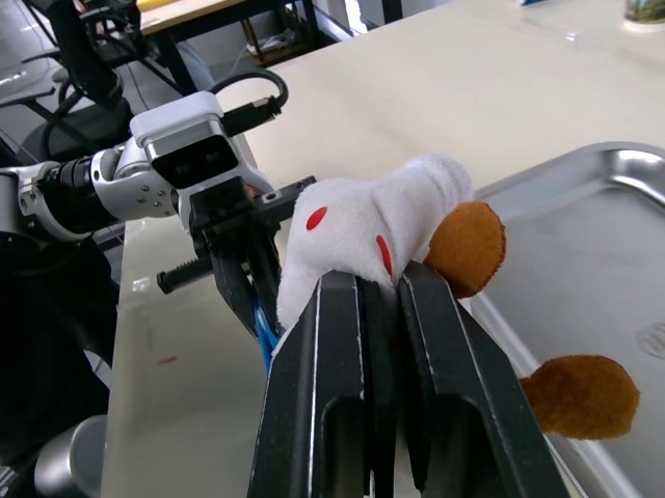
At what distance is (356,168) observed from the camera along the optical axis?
1.365 ft

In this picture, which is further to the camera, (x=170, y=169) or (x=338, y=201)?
(x=170, y=169)

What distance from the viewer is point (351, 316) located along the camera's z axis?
6.8 centimetres

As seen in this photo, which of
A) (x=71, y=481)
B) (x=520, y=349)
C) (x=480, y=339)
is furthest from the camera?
(x=71, y=481)

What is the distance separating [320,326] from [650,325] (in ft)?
0.843

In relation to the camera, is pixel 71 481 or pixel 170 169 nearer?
pixel 170 169

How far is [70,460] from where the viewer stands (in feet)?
1.222

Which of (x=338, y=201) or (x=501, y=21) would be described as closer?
(x=338, y=201)

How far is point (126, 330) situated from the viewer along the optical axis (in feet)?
1.098

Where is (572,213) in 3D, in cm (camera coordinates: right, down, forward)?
(18.2, -2.4, 30.7)

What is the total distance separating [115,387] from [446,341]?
30.5 centimetres

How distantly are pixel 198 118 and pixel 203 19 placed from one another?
3.260 ft

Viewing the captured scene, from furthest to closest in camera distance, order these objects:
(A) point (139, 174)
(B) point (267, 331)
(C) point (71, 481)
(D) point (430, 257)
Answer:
(C) point (71, 481)
(A) point (139, 174)
(B) point (267, 331)
(D) point (430, 257)

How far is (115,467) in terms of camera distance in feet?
0.836

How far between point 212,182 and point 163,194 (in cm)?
8.8

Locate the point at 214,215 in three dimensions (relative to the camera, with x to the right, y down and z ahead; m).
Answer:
(-0.067, -0.017, 0.233)

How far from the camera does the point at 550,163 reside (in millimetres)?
324

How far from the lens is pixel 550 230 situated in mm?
301

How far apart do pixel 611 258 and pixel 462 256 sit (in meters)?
0.245

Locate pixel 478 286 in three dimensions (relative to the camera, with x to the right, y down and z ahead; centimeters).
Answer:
(3.2, 0.9, 8.8)

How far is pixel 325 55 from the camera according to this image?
664 mm

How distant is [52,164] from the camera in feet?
1.038

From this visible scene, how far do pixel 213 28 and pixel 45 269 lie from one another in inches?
35.65
